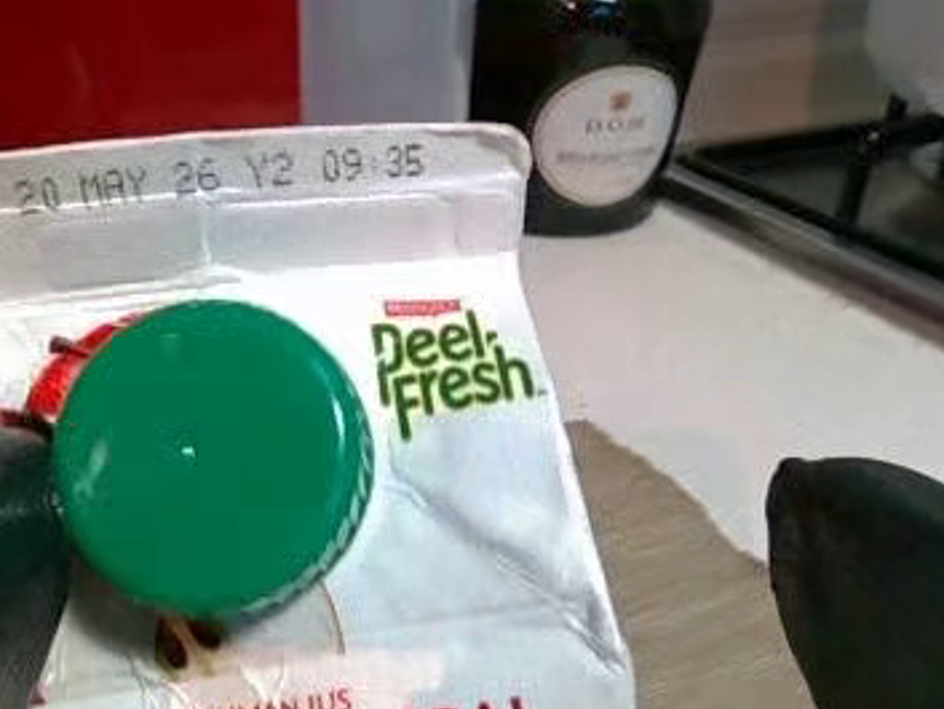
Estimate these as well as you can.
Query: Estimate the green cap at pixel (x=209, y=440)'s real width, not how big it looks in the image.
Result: 26 mm.
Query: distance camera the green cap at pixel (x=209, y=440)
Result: 92 mm.
